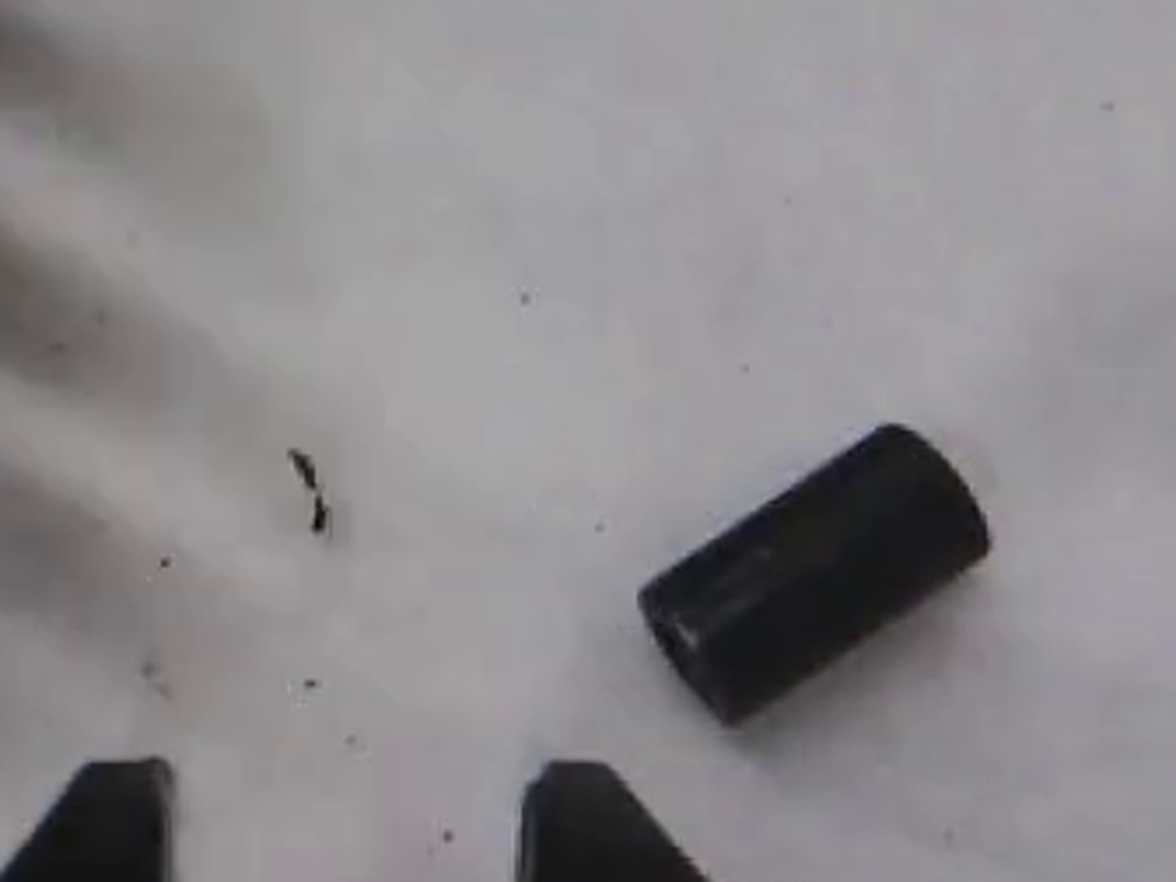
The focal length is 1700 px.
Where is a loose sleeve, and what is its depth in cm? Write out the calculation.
Position in the image: (813, 568)
Edge pixels: (675, 666), (959, 474)
Size in pixels = sqrt((959 - 675)^2 + (666 - 474)^2) = 343 px
True size ≈ 3.5 cm
Distance from the camera = focal length * true size / size in pixels = 1700 * 3.5 / 343 = 17.3 cm
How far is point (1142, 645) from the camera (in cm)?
17.9
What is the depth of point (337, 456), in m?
0.193
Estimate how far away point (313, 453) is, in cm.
19.4
